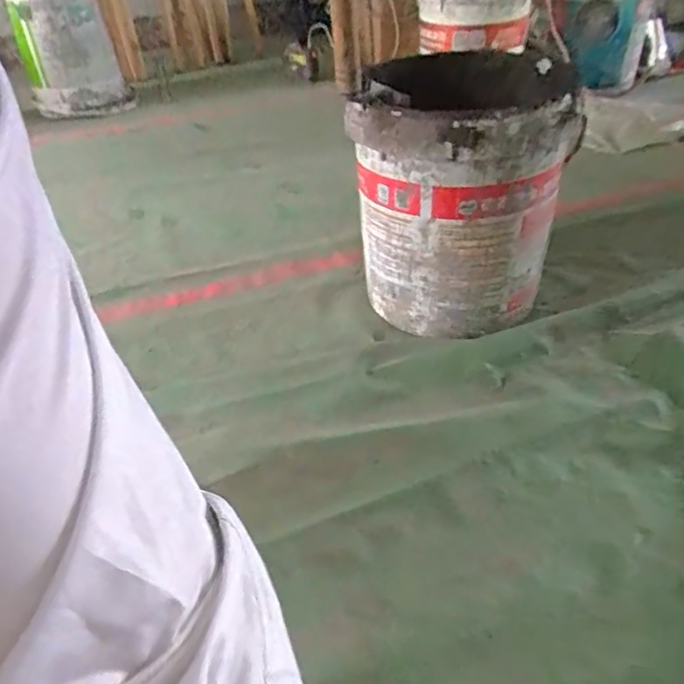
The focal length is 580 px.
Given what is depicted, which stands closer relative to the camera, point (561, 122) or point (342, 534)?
point (342, 534)

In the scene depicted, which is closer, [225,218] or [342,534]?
[342,534]

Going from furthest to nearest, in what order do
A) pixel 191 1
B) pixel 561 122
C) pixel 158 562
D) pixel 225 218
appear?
pixel 191 1 → pixel 225 218 → pixel 561 122 → pixel 158 562

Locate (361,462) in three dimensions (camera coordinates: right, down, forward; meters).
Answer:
(0.024, 0.145, 0.701)

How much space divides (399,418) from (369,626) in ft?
0.893

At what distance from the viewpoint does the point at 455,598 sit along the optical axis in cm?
57.2

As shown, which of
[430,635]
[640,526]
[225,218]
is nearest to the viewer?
[430,635]

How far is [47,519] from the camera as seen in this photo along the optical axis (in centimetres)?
15.5

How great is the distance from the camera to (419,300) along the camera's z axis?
0.860 metres

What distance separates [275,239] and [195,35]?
5.466ft

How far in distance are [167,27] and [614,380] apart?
234.4 cm

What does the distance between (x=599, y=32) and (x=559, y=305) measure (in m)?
1.695

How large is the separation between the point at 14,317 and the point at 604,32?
2.462 m

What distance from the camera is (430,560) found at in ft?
1.981

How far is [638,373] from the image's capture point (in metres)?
0.790

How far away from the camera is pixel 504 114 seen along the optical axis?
691 mm

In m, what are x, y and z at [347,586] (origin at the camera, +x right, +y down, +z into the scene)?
(0.006, 0.244, 0.580)

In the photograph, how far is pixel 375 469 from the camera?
691mm

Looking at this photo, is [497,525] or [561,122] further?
[561,122]

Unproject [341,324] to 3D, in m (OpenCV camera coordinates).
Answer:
(-0.001, -0.027, 0.928)

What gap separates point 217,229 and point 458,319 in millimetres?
639

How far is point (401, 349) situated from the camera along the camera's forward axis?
85.6cm

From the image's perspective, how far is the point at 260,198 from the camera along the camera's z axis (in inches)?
52.44
